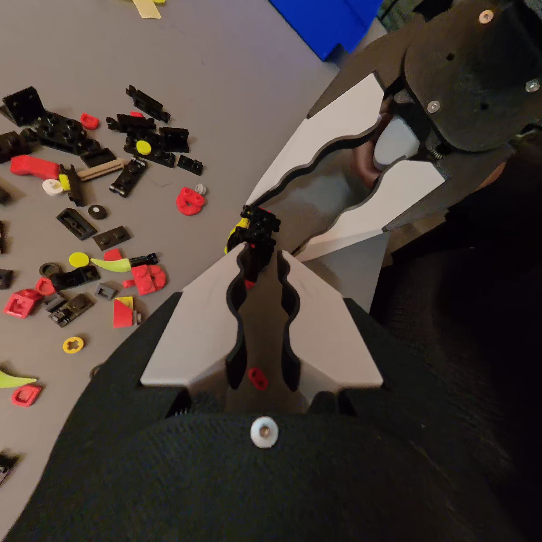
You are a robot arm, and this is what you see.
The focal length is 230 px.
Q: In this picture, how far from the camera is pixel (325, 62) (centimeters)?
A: About 28 cm.
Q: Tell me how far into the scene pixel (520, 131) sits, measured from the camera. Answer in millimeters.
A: About 123 mm.
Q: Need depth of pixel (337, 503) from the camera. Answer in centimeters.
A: About 4 cm.
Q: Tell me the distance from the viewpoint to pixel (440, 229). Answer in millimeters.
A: About 313 mm.
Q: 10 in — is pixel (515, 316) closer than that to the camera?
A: Yes.
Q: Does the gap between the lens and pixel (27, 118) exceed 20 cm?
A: No.
